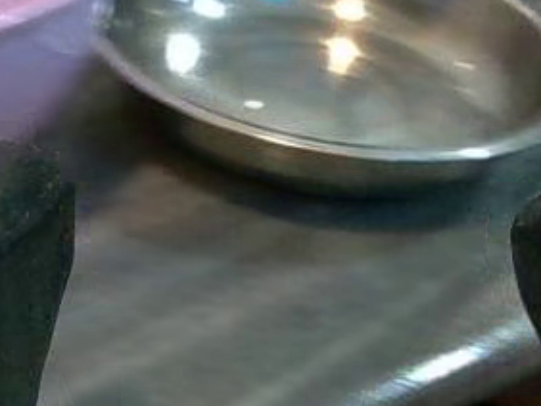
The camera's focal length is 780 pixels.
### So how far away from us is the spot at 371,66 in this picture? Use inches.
Estimated at 11.0 in.

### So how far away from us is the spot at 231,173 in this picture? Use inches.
Estimated at 8.8 in.

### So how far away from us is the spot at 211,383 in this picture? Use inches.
Estimated at 6.7 in.

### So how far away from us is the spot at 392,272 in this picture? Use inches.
Estimated at 8.1 in.

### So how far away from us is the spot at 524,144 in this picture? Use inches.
Estimated at 8.3 in.

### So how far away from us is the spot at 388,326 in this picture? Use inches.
Estimated at 7.6 in.

